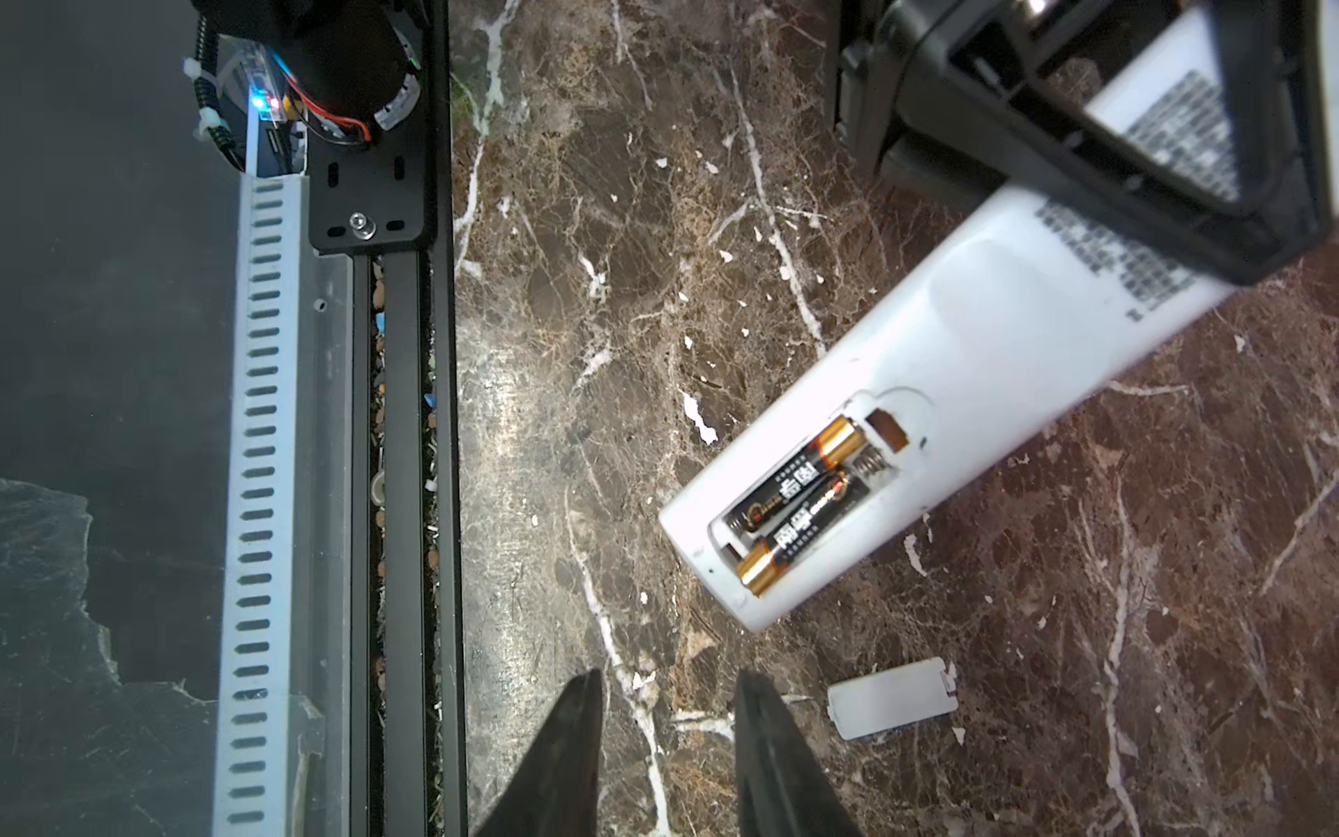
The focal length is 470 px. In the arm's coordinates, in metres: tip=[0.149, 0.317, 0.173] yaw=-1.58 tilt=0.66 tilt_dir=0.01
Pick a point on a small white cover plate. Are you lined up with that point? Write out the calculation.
Small white cover plate: at (890, 699)
Going straight down, the gripper lands at: (663, 596)
Error right in the picture: about 0.115 m
Error up in the picture: about -0.046 m
Picture right, in the arm's axes = (cos(yaw), sin(yaw)) = (cos(-1.58), sin(-1.58)) = (-0.009, -1.000)
Picture up, in the arm's axes = (-sin(yaw), cos(yaw)) = (1.000, -0.009)
Move = error right * picture right + error up * picture up = 0.115 * (-0.009, -1.000) + (-0.046) * (1.000, -0.009) = (-0.047, -0.115) m
New position = tip + move = (0.149, 0.317) + (-0.047, -0.115) = (0.102, 0.202) m
Length of the move = sqrt((-0.047)^2 + (-0.115)^2) = 0.124 m
Lined up (within 0.02 m)? 0.124 >= 0.02, so no
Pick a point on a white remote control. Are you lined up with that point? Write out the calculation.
White remote control: at (964, 378)
Going straight down, the gripper lands at: (663, 596)
Error right in the picture: about 0.075 m
Error up in the picture: about 0.067 m
Picture right, in the arm's axes = (cos(yaw), sin(yaw)) = (cos(-1.58), sin(-1.58)) = (-0.009, -1.000)
Picture up, in the arm's axes = (-sin(yaw), cos(yaw)) = (1.000, -0.009)
Move = error right * picture right + error up * picture up = 0.075 * (-0.009, -1.000) + 0.067 * (1.000, -0.009) = (0.066, -0.076) m
New position = tip + move = (0.149, 0.317) + (0.066, -0.076) = (0.215, 0.241) m
Length of the move = sqrt(0.066^2 + (-0.076)^2) = 0.101 m
Lined up (within 0.02 m)? 0.101 >= 0.02, so no
